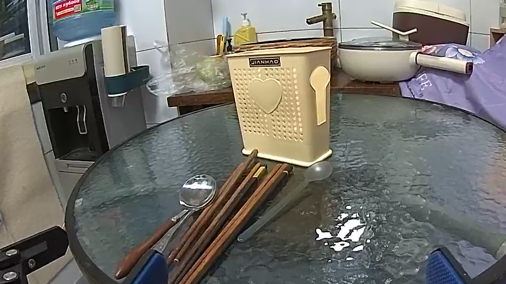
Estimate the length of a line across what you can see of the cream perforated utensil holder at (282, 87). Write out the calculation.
Actual size ≈ 13.6 cm
Edge pixels: (236, 106), (329, 106)
Apparent size = 329 - 236 = 93 px
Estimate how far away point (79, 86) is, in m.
0.867
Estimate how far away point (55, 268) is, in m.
0.991
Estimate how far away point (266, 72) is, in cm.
41.1
